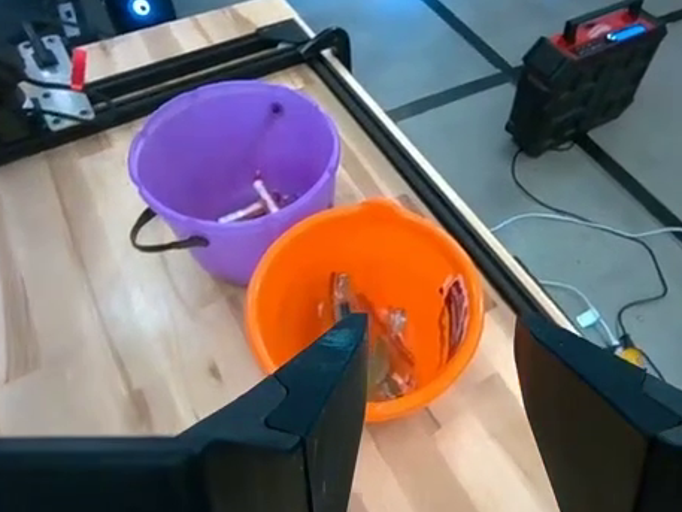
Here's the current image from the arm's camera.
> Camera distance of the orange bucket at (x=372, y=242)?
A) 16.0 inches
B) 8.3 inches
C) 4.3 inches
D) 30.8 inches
A)
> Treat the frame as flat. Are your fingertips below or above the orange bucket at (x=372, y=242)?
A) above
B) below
B)
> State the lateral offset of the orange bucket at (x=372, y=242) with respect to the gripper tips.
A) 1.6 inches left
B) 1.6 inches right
A)
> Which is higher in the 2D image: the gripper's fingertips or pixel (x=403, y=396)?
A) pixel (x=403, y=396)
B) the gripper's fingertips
B)
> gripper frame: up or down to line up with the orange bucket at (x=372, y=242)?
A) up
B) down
B)
